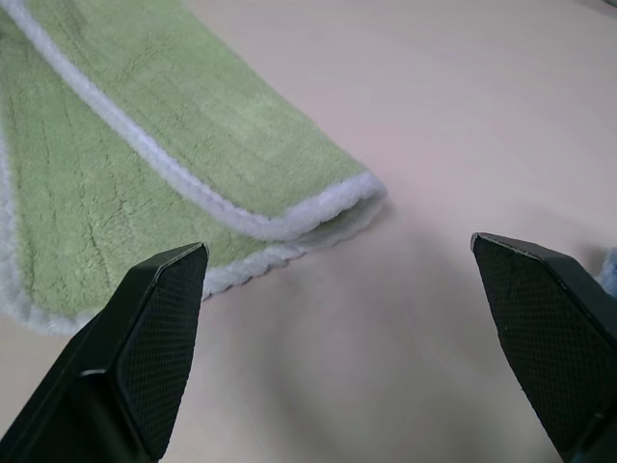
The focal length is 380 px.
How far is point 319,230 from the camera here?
0.17 m

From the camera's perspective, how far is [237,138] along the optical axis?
19.4 cm

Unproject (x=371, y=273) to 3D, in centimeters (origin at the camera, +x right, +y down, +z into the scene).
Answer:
(2.8, 1.8, 15.9)

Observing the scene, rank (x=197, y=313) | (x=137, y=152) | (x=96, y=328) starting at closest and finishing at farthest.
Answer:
(x=96, y=328), (x=197, y=313), (x=137, y=152)

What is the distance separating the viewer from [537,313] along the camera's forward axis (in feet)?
0.24

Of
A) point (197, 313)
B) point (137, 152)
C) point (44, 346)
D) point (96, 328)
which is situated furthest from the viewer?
point (137, 152)

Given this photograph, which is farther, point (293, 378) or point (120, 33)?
point (120, 33)

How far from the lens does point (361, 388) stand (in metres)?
0.13

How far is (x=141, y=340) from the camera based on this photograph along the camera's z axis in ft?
0.20

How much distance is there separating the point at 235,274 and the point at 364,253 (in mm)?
56

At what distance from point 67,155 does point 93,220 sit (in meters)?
0.04

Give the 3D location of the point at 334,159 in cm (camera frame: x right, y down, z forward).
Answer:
(1.5, -3.6, 19.5)

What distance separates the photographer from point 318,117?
8.48 inches

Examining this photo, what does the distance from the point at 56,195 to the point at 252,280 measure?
98 mm

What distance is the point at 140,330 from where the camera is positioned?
0.06m

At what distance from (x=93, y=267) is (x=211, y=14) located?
212 mm

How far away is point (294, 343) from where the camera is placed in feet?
0.46

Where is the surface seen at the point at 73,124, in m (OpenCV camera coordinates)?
(-0.118, -0.055, 0.194)

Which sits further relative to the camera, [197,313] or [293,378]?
[293,378]

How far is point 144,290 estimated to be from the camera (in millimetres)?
67

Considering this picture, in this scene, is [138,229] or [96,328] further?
[138,229]
